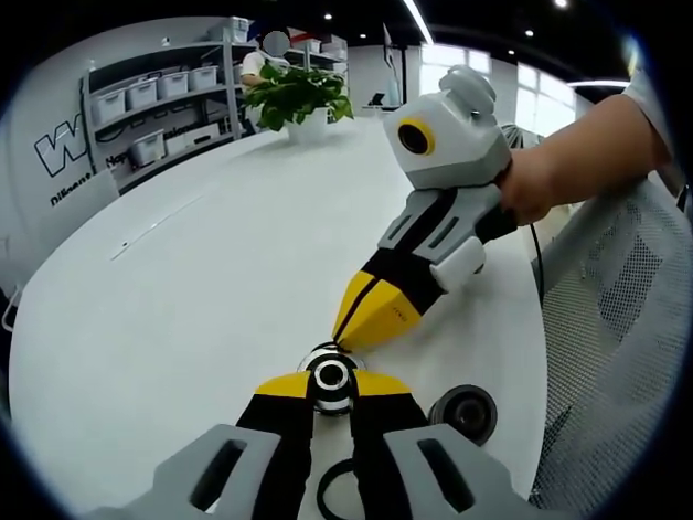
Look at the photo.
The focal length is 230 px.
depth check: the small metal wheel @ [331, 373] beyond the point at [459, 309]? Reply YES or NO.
NO
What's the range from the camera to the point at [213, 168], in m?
approximately 0.585 m
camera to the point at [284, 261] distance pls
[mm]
approximately 230 mm
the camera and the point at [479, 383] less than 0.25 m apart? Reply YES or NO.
YES
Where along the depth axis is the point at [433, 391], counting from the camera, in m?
approximately 0.126 m
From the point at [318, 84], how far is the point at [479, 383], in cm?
approximately 78.5 cm
